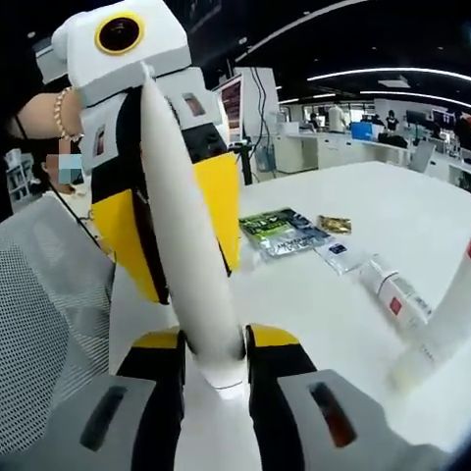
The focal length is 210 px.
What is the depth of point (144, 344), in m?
0.08
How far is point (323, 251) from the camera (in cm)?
26.6
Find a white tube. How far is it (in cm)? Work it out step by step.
Position in the image: (191, 259)
Opposite edges: (158, 245), (213, 230)
Size in the image = sqrt((213 - 158)^2 + (245 - 230)^2) = 57 px
True size: about 2.1 cm
Depth = focal length * true size / size in the image = 210 * 2.1 / 57 = 7.7 cm
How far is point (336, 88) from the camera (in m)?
3.95
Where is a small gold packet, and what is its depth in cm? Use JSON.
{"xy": [331, 225], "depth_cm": 32.3}
